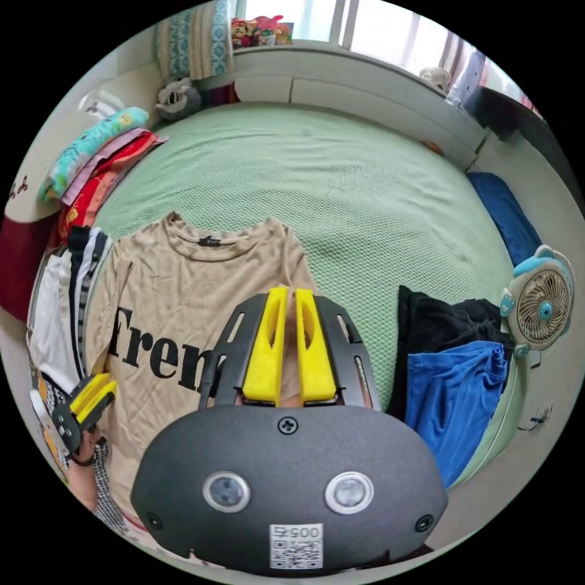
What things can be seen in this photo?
There is a bed with a green cover, a beige shirt, black and blue clothing, folded fabrics, a small fan, windows, a hand and two grippers with yellow fingers.
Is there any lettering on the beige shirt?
Yes, the beige shirt has large dark letters on it.
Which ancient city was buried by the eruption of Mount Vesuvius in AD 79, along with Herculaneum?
Pompeii
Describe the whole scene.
A fisheye view shows a bed with a pale green cover and several pieces of clothing laid out on it, including a beige shirt. A black gripper with yellow fingers is in the foreground, and a second similar one is held in a hand at the left. A small fan sits at the right, and there are windows at the back.
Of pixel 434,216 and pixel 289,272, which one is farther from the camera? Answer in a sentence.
Of pixel 289,272 and pixel 434,216, the one farther from the camera is pixel 434,216.
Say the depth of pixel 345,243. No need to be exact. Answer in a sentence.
Looking through the camera, pixel 345,243 is about 317 mm away.
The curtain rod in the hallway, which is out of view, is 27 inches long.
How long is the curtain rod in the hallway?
27 inches
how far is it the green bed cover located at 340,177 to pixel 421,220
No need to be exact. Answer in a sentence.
The green bed cover located at 340,177 and pixel 421,220 are 261 mm apart.
